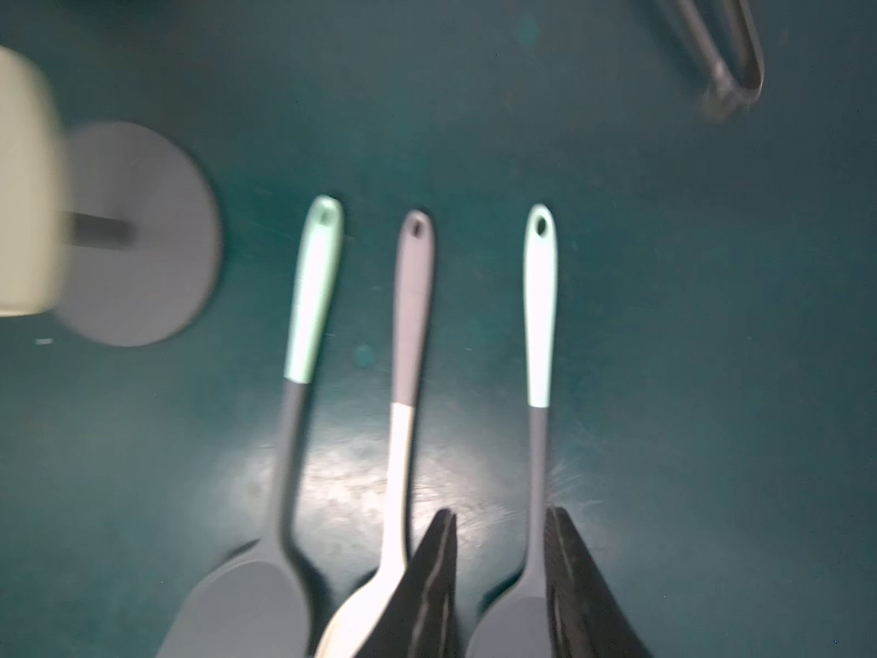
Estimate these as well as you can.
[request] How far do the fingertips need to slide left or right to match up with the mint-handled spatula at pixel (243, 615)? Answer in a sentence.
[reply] The left-right offset of the mint-handled spatula at pixel (243, 615) with respect to the end effector is 164mm to the left.
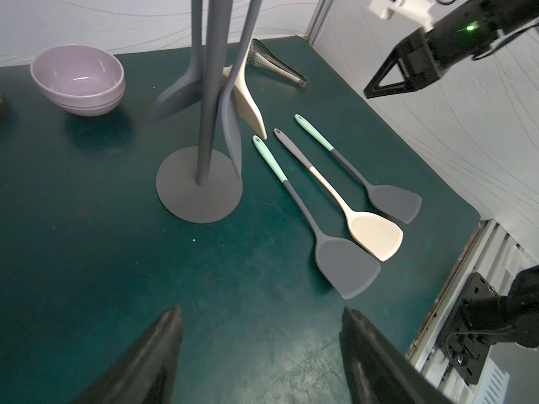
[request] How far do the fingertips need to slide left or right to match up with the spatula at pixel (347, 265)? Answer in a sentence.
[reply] The left-right offset of the spatula at pixel (347, 265) with respect to the end effector is 135mm to the right.
